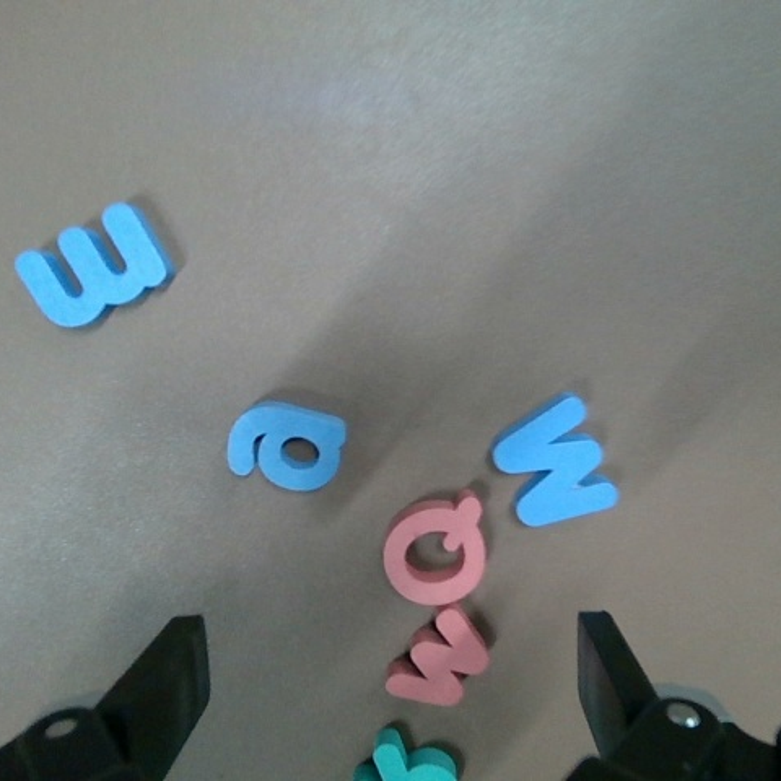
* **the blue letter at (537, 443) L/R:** Right
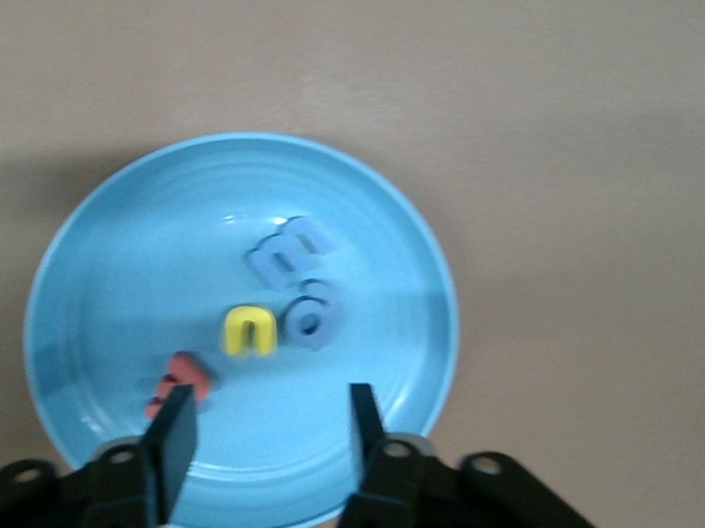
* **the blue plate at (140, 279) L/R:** Left
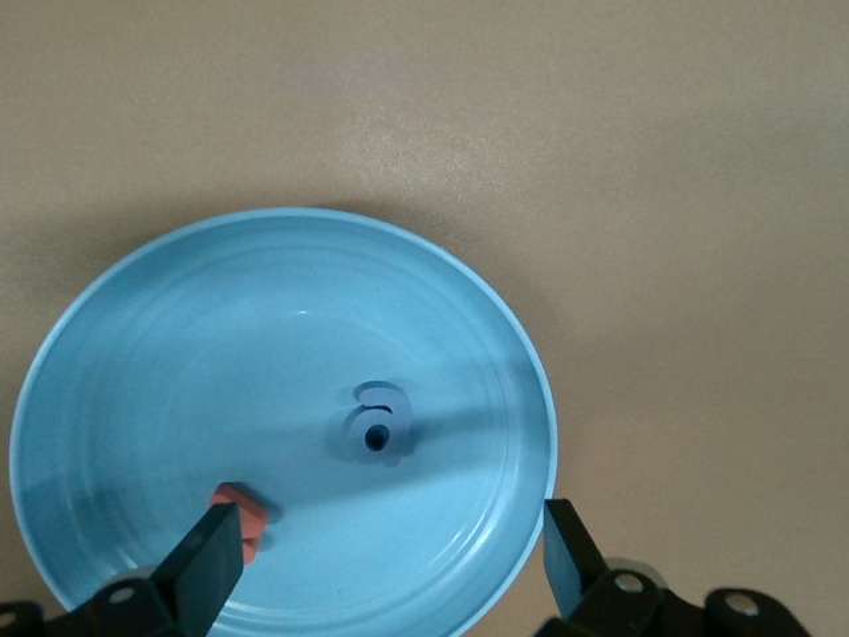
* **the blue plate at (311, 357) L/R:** Left
